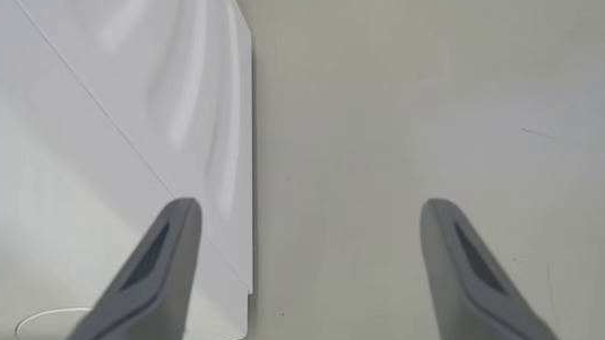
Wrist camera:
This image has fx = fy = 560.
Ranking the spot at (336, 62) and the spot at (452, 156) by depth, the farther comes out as the spot at (336, 62).
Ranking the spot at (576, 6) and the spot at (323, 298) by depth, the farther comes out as the spot at (576, 6).
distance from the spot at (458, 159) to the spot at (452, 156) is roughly 0.7cm
